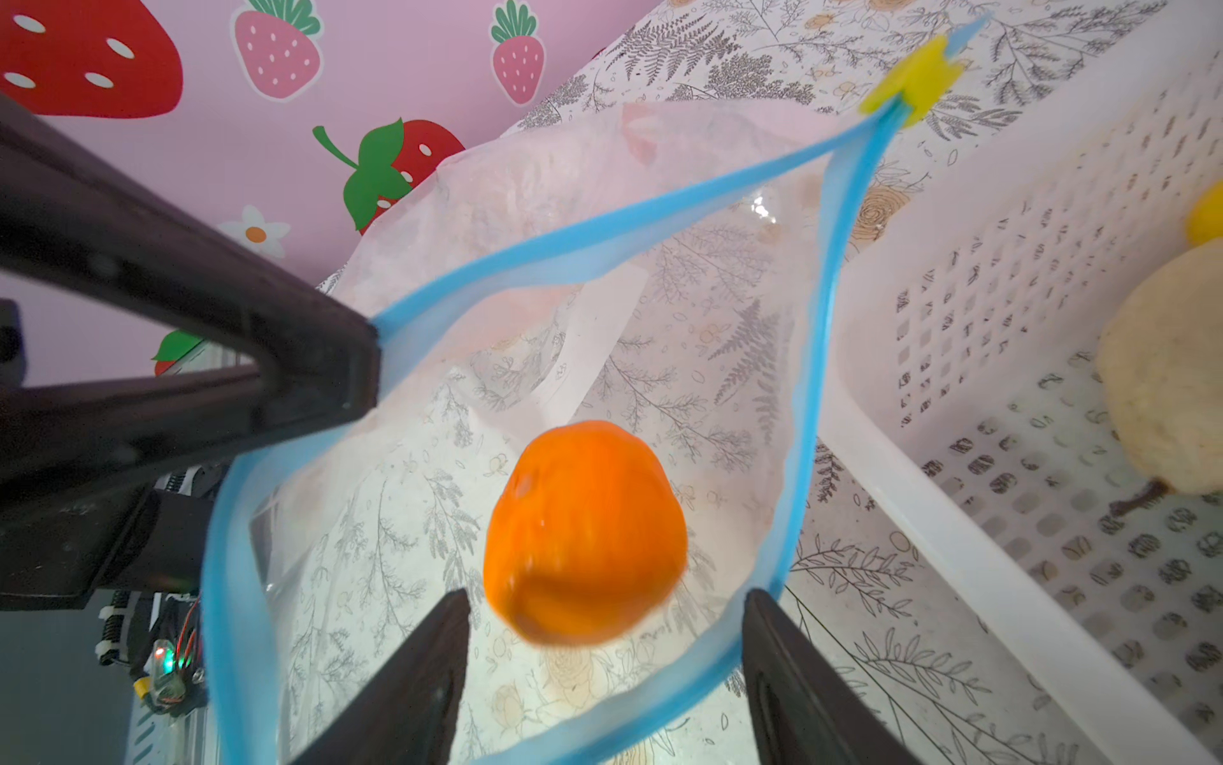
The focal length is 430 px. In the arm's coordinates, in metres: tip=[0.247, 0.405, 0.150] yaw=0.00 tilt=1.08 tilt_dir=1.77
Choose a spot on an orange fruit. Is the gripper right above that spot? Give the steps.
Orange fruit: pixel (600, 561)
Spot straight below the gripper: (614, 620)
Gap right in the image: about 0.001 m
Gap up in the image: about 0.010 m
Image right, in the arm's axes = (cos(yaw), sin(yaw)) = (cos(0.00), sin(0.00)) = (1.000, 0.000)
Image up, in the arm's axes = (-sin(yaw), cos(yaw)) = (0.000, 1.000)
Move = gap right * image right + gap up * image up = 0.001 * (1.000, 0.000) + 0.010 * (0.000, 1.000) = (0.001, 0.010) m
Target = tip + move = (0.247, 0.405) + (0.001, 0.010) = (0.248, 0.415) m
Distance to move = sqrt(0.001^2 + 0.010^2) = 0.010 m
Lined up (within 0.02 m)? 0.010 < 0.02, so yes
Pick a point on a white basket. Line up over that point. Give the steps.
White basket: pixel (978, 301)
Spot straight below the gripper: (614, 620)
Gap right in the image: about 0.132 m
Gap up in the image: about 0.100 m
Image right, in the arm's axes = (cos(yaw), sin(yaw)) = (cos(0.00), sin(0.00)) = (1.000, 0.000)
Image up, in the arm's axes = (-sin(yaw), cos(yaw)) = (0.000, 1.000)
Move = gap right * image right + gap up * image up = 0.132 * (1.000, 0.000) + 0.100 * (0.000, 1.000) = (0.132, 0.100) m
Target = tip + move = (0.247, 0.405) + (0.132, 0.100) = (0.379, 0.505) m
Distance to move = sqrt(0.132^2 + 0.100^2) = 0.166 m
Lined up to begin with (within 0.02 m)? 0.166 >= 0.02, so no
